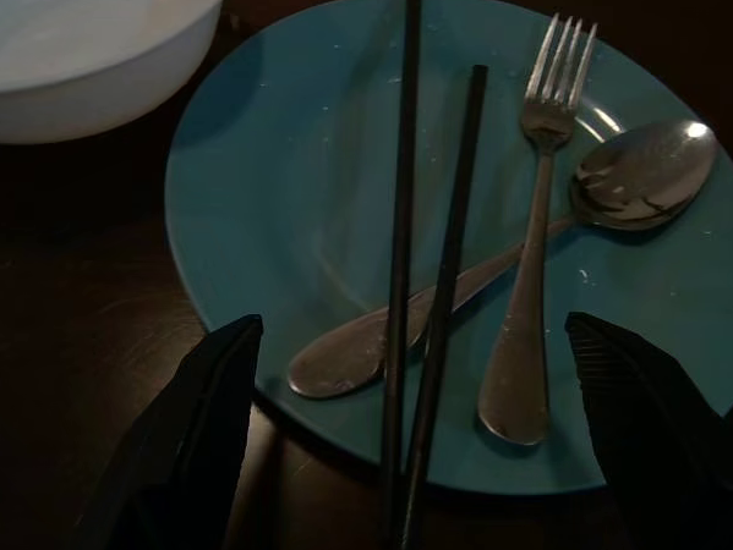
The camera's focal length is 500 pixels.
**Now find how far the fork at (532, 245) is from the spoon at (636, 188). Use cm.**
4.3 cm or so.

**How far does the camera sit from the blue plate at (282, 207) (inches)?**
Close to 6.1 in.

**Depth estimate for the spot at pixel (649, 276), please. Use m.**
About 0.158 m.

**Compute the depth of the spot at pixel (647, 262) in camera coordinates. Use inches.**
The depth is 6.3 in.

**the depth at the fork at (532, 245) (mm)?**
It's 155 mm away.

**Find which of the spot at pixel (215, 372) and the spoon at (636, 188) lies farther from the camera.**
The spoon at (636, 188) sits farther back.

